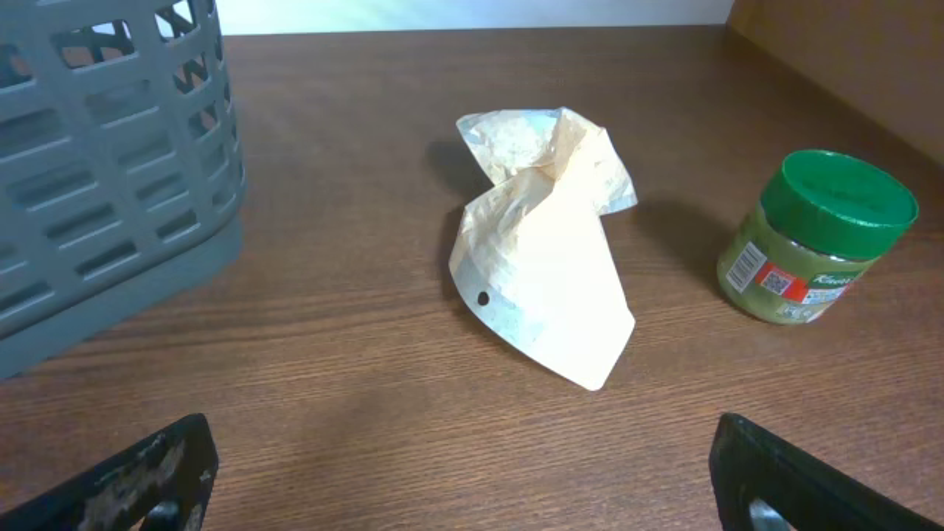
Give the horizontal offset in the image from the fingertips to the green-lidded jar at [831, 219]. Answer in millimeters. It comes to 181 millimeters to the right.
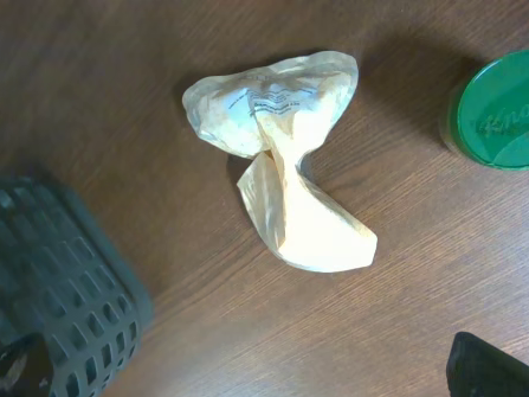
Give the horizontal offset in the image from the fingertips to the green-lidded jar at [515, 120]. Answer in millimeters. It comes to 148 millimeters to the right.
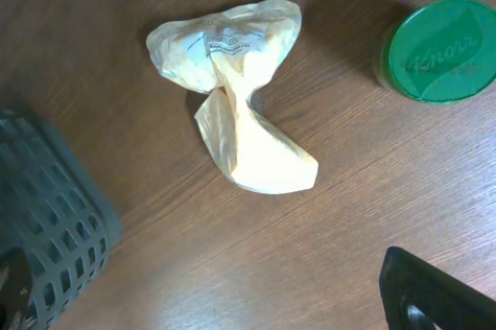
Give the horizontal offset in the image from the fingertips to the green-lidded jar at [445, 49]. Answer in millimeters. It comes to 150 millimeters to the right.
